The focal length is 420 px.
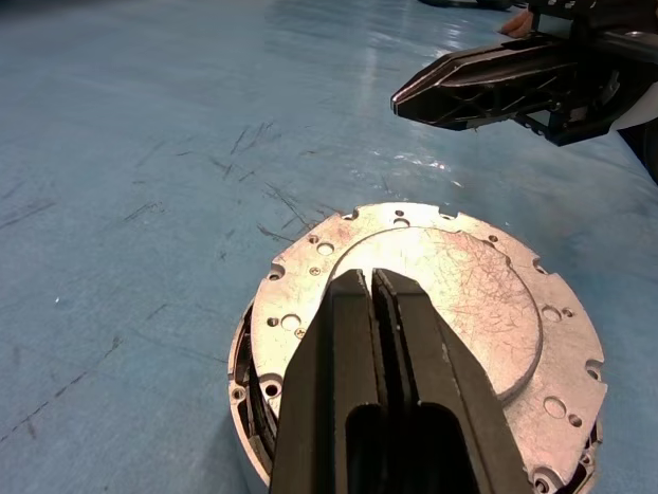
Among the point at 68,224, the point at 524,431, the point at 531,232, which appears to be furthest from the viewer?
the point at 531,232

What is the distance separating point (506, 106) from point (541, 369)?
0.11m

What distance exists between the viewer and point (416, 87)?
0.17 meters

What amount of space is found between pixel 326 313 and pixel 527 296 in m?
0.06

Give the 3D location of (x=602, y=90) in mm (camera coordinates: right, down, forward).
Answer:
(116, -67, 173)

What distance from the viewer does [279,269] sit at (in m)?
0.12

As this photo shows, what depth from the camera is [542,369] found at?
0.10 meters

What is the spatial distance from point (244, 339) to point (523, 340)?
0.235 ft

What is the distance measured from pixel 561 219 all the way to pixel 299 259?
191 mm

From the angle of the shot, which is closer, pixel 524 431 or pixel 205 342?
pixel 524 431

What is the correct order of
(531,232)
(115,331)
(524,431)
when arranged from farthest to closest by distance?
(531,232) > (115,331) > (524,431)

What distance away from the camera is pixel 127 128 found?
267 mm

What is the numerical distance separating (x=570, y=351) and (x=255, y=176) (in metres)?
0.18

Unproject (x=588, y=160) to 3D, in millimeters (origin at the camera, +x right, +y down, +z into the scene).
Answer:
(199, -67, 314)

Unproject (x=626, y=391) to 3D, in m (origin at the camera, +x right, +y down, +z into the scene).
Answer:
(0.114, 0.055, 0.155)

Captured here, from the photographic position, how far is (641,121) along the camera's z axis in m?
0.18

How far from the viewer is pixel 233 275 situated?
17.7 centimetres

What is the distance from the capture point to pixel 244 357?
4.35 inches

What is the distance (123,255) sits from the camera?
0.587ft

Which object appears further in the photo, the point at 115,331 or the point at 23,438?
the point at 115,331

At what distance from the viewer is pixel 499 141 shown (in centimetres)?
32.0

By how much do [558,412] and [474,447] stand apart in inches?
1.95

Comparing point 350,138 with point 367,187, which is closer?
point 367,187
